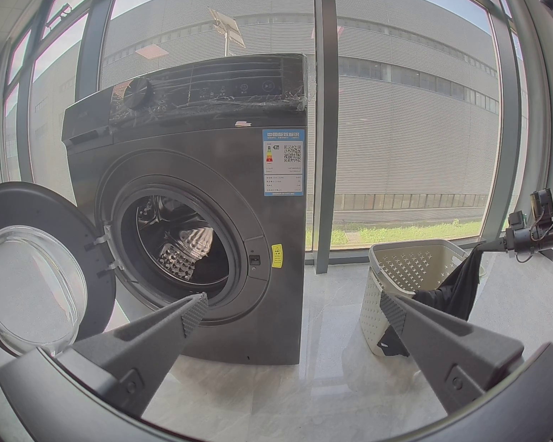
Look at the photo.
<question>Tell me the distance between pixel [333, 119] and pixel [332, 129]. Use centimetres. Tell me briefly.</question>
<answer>The straight-line distance between pixel [333, 119] and pixel [332, 129] is 4.4 centimetres.</answer>
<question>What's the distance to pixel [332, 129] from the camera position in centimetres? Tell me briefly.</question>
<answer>Relative to the camera, pixel [332, 129] sits at a depth of 72.0 centimetres.</answer>
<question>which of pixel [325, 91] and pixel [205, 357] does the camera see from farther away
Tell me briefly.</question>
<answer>Checking pixel [325, 91] against pixel [205, 357], the farther from the camera turns out to be pixel [325, 91].</answer>
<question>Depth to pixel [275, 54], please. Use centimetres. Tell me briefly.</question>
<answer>The range from the camera to pixel [275, 54] is 22.7 centimetres.</answer>
